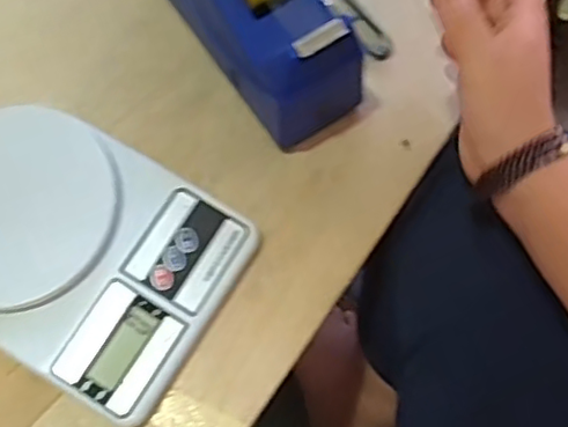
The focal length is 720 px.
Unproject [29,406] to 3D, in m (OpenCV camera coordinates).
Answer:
(-0.160, 0.122, 0.442)

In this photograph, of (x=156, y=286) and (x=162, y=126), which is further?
(x=162, y=126)

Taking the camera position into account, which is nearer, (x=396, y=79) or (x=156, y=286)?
(x=156, y=286)

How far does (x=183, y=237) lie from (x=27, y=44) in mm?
210

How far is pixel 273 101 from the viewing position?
1.506ft

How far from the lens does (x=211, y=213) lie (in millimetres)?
468

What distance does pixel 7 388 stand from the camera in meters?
0.447

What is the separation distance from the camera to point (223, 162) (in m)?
0.505

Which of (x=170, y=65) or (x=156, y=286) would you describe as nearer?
(x=156, y=286)

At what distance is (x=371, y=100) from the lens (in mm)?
517

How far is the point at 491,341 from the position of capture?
0.476 m

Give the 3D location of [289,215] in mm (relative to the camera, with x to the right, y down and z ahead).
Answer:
(4, 2, 487)

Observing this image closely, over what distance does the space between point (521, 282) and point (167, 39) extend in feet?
0.992

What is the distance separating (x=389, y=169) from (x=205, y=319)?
0.164 m

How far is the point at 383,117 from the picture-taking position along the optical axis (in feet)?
1.678

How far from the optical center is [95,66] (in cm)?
53.2

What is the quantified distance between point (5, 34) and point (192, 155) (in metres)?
0.180

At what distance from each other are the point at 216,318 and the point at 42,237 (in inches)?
4.80

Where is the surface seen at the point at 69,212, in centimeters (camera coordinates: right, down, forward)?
(-13.8, 0.0, 45.7)

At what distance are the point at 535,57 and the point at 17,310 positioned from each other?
0.336 m

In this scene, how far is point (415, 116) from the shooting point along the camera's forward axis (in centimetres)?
50.7
